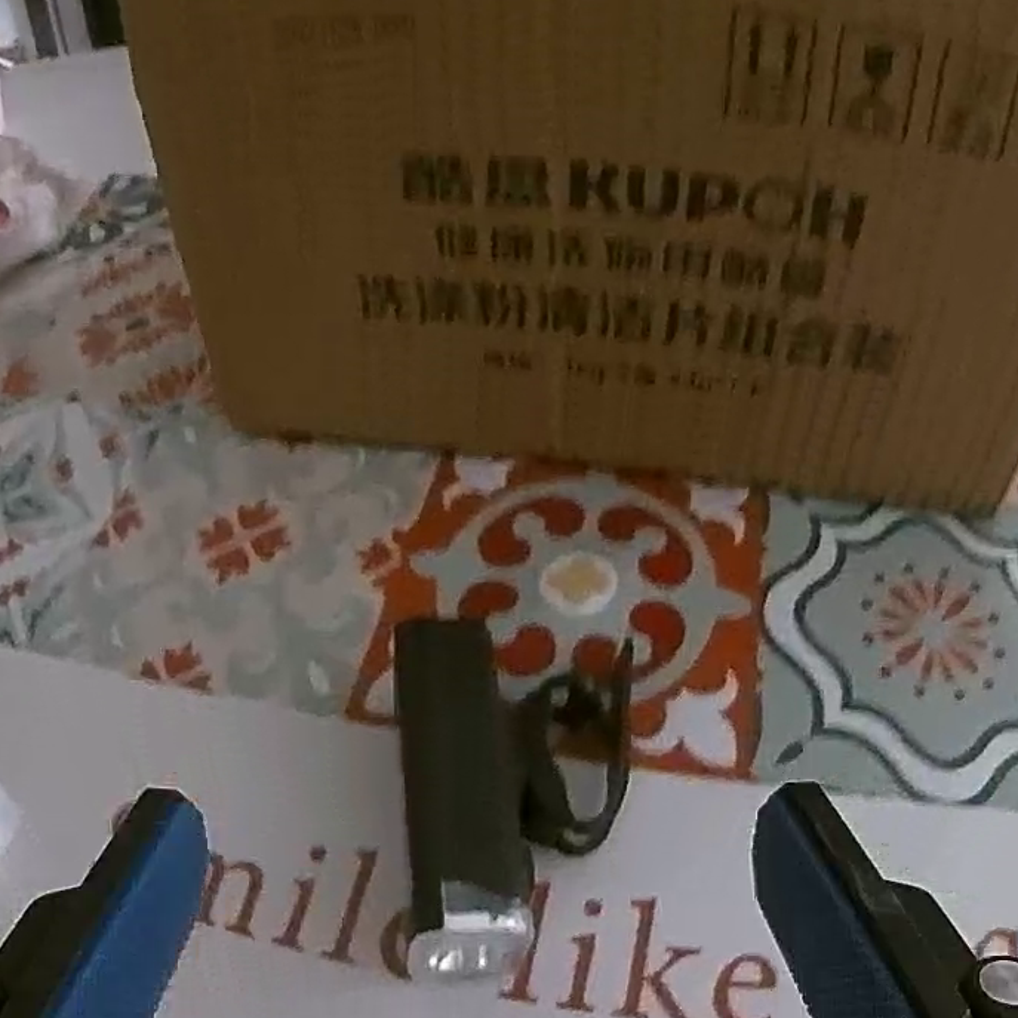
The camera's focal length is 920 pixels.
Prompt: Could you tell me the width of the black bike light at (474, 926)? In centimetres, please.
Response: 2.1 cm

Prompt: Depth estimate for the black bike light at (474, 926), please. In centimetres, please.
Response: 14.4 cm

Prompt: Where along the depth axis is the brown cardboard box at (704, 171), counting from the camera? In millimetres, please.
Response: 174 mm

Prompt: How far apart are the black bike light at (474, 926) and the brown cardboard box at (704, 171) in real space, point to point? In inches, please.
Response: 6.0 in

